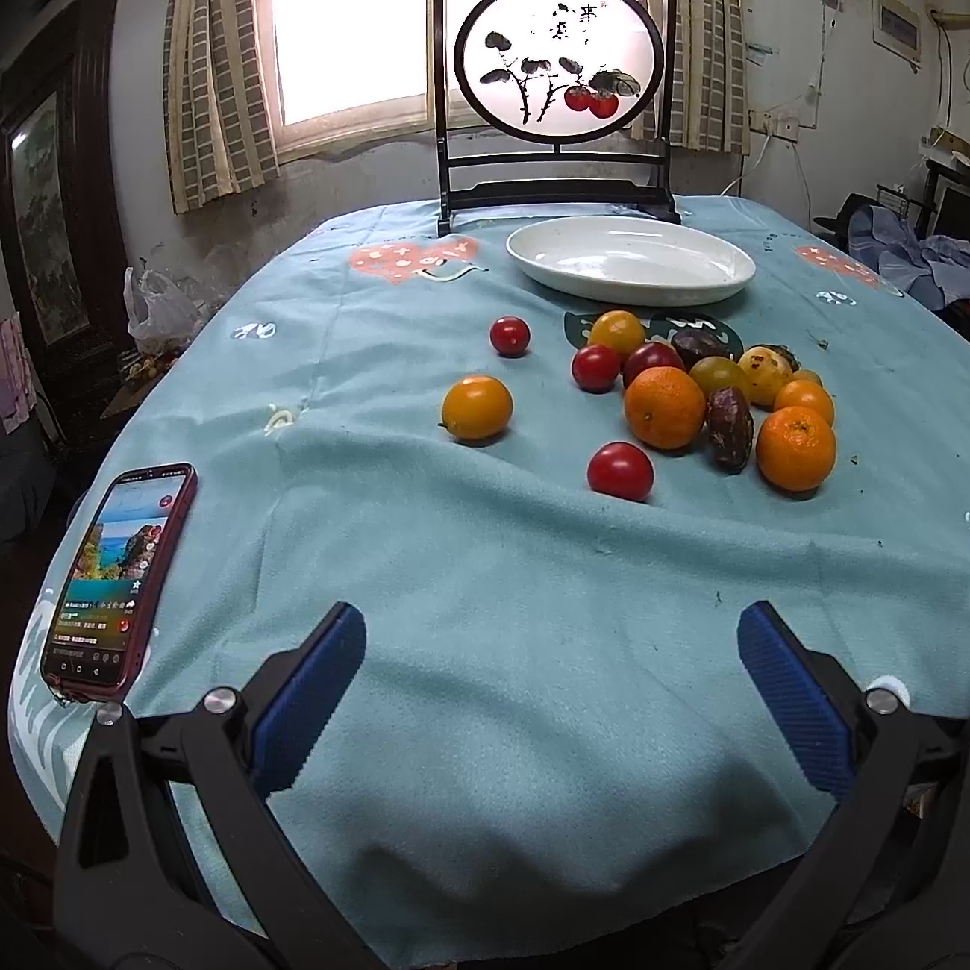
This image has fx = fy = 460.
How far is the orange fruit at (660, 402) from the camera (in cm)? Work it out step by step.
True span ≈ 4.4 cm
Edge pixels: (636, 378), (695, 437)
Span in pixels = √((695 - 636)² + (437 - 378)²) = 83 px
Distance = focal length · true span / span in pixels = 460 · 4.4 / 83 = 24.4 cm
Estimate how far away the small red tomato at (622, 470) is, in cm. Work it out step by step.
True span ≈ 3.0 cm
Edge pixels: (590, 461), (652, 478)
Span in pixels = √((652 - 590)² + (478 - 461)²) = 64 px
Distance = focal length · true span / span in pixels = 460 · 3.0 / 64 = 21.6 cm
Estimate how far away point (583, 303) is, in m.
0.384
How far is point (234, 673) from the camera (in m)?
0.137
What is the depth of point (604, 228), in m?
0.512
